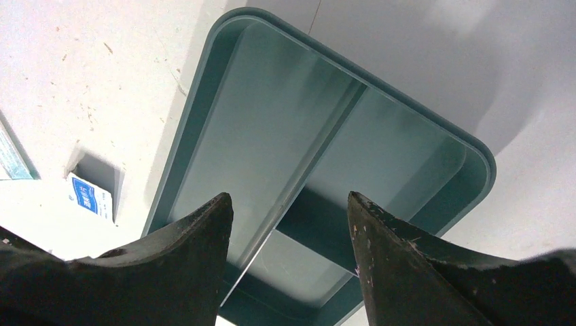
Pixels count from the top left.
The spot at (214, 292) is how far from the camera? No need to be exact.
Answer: The estimated depth of the spot at (214, 292) from the camera is 11 centimeters.
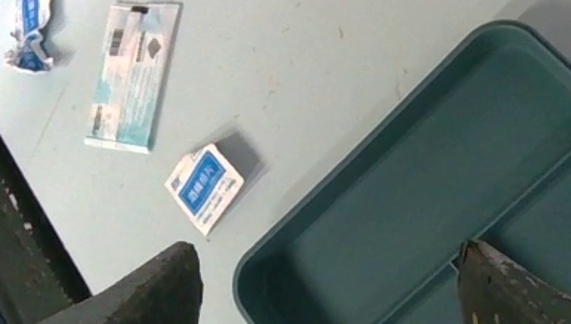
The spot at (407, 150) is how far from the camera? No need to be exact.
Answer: The estimated depth of the spot at (407, 150) from the camera is 35 centimeters.
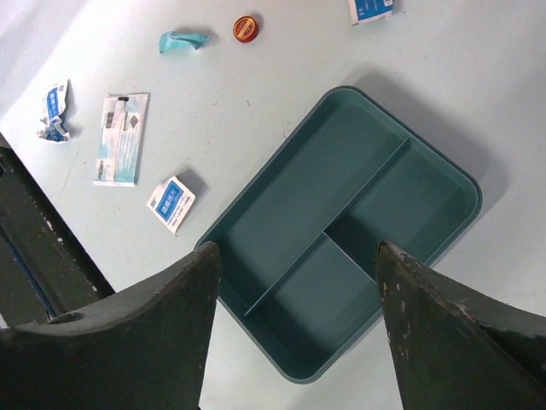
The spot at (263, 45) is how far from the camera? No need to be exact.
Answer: The estimated depth of the spot at (263, 45) from the camera is 37 centimeters.
